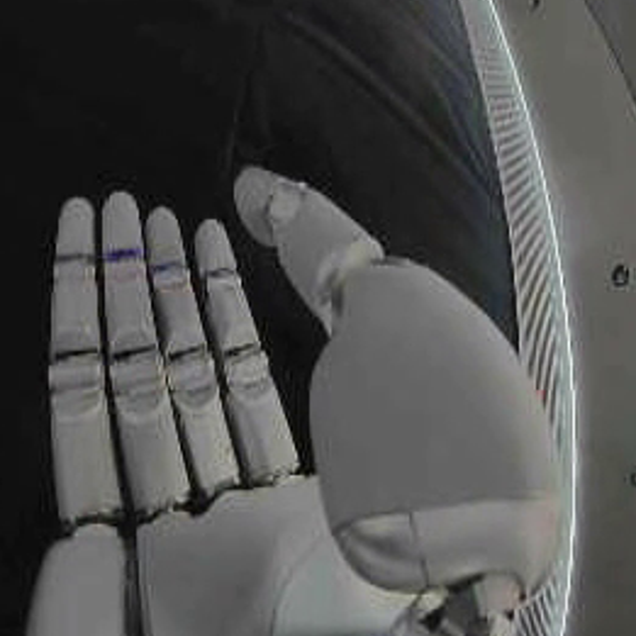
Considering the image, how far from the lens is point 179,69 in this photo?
0.56 meters

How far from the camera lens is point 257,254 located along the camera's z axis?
24.30 inches

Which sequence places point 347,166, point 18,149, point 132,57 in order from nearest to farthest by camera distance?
1. point 18,149
2. point 132,57
3. point 347,166

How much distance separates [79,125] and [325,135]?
0.59 metres

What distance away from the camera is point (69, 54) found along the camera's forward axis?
0.42 m

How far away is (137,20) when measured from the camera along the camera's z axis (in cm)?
51.1

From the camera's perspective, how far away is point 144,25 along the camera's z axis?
1.707 feet

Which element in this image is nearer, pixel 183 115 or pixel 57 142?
pixel 57 142

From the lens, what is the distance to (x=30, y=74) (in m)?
0.37

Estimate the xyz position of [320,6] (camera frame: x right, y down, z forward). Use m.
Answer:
(0.018, -0.849, 0.919)

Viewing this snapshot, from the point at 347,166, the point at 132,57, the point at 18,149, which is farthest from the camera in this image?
the point at 347,166

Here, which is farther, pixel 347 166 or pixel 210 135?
pixel 347 166

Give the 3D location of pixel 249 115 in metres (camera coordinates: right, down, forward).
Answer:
(-0.150, -0.360, 0.663)

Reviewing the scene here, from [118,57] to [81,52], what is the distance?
0.241 feet

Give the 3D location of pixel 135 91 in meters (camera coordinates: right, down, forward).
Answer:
(-0.343, -0.340, 0.499)

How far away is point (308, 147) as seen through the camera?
2.503 feet

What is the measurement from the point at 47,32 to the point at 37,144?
0.21 metres

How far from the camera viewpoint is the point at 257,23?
72.4 cm

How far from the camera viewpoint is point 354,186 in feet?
2.79

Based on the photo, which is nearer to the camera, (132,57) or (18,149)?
(18,149)

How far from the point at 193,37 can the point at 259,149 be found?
26.8 cm

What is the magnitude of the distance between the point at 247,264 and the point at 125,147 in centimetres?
28.3

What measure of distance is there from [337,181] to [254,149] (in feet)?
0.79
